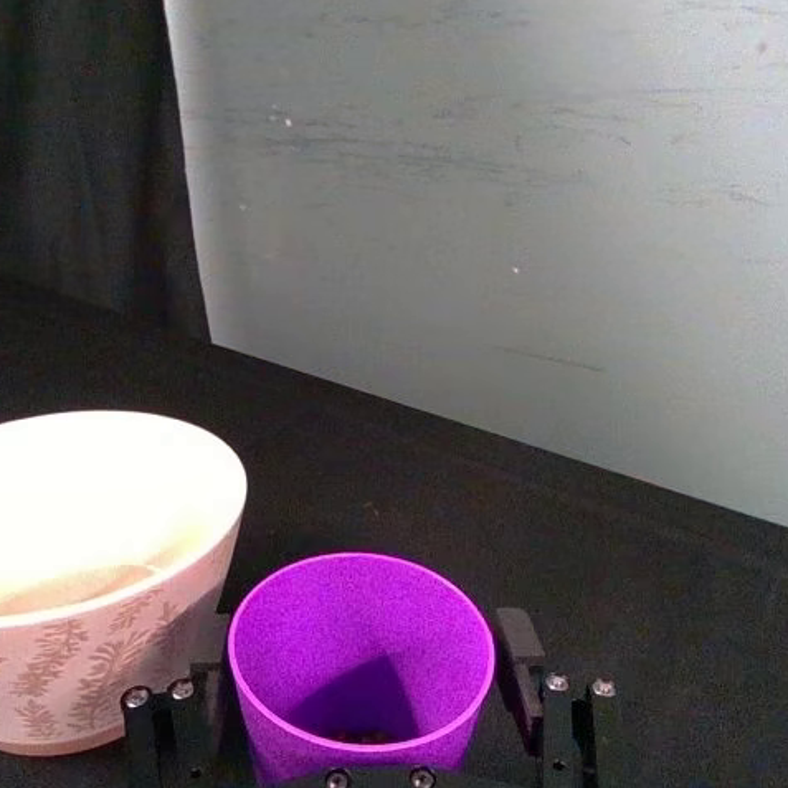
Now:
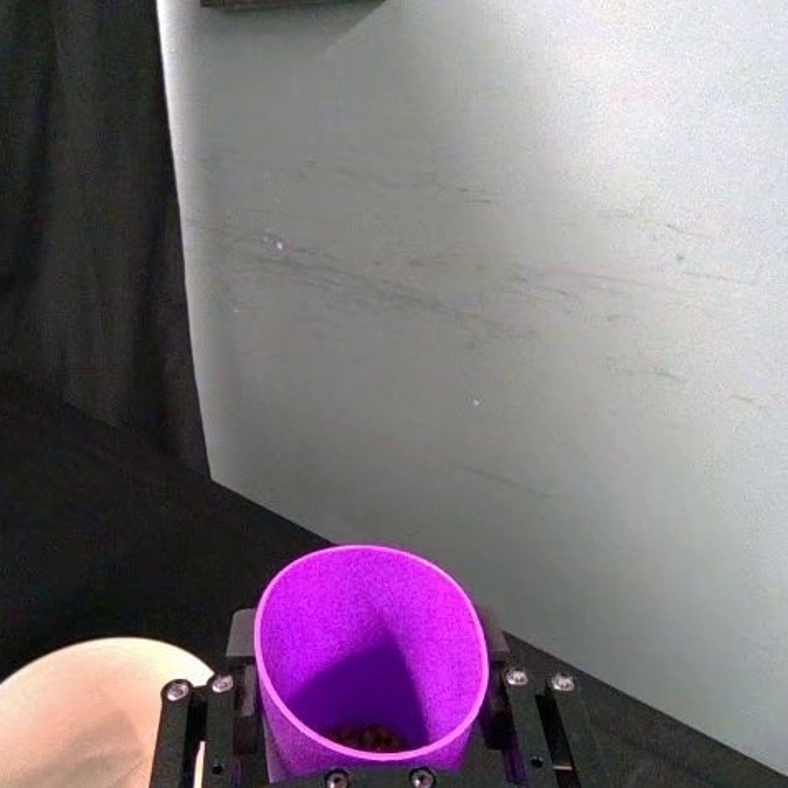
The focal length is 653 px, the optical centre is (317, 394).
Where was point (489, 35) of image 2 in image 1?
out of view
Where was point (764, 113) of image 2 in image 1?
out of view
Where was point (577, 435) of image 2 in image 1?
[636, 291]
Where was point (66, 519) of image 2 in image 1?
[48, 379]
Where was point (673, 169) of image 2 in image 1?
out of view
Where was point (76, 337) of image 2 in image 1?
[70, 239]
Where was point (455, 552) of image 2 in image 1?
hidden
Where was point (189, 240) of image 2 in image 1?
[189, 135]
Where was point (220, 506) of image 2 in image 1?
[226, 364]
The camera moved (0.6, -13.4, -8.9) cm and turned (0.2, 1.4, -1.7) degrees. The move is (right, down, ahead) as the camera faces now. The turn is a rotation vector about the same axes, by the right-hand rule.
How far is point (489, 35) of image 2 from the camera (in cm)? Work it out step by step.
Same point in image 1: out of view, so can't triangulate
Depth by eye ≈ 65.2 cm
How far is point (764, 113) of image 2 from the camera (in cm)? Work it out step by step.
Same point in image 1: out of view, so can't triangulate
Depth by eye ≈ 53.5 cm
